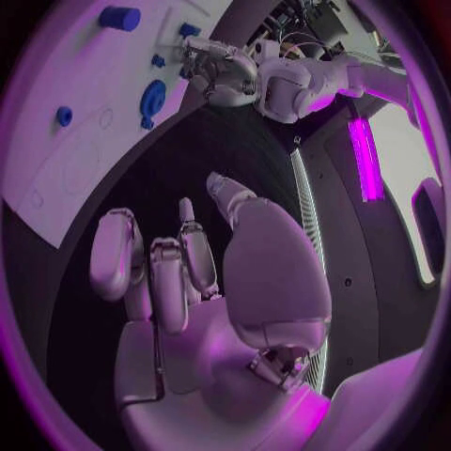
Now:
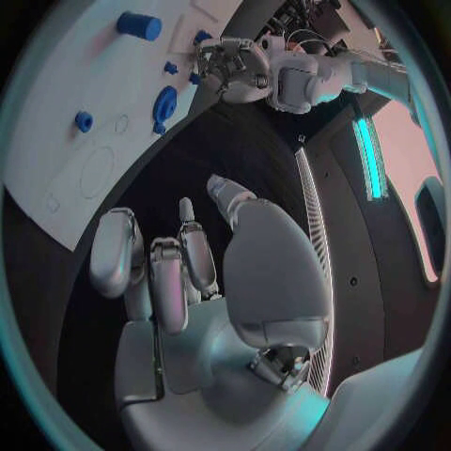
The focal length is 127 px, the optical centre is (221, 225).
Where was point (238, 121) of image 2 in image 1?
[233, 120]
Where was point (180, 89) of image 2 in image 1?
[169, 84]
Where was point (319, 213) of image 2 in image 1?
[314, 214]
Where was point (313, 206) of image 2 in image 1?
[307, 206]
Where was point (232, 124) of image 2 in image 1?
[227, 123]
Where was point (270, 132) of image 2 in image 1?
[265, 132]
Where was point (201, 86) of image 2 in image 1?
[193, 82]
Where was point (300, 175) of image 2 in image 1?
[294, 175]
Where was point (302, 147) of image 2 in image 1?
[297, 148]
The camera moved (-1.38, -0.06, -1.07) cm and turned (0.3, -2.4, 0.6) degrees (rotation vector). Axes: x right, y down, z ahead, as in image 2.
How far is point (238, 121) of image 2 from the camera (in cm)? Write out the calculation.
Match in image 1: (233, 120)
Lens distortion: too large to triangulate
Estimated depth ≈ 129.0 cm
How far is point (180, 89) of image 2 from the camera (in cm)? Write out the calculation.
Match in image 1: (169, 84)
Lens distortion: too large to triangulate
Estimated depth ≈ 20.7 cm
